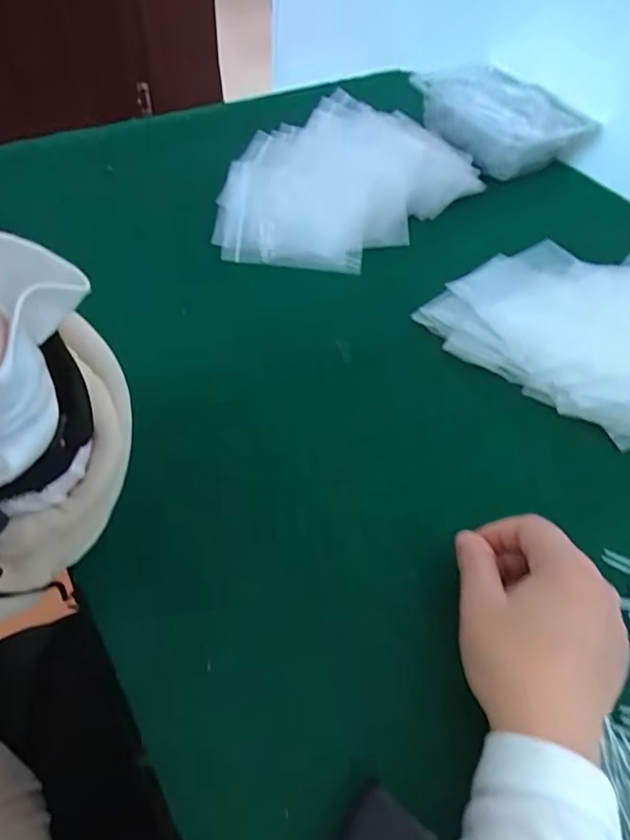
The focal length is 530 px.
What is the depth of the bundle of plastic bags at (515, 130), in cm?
59.3
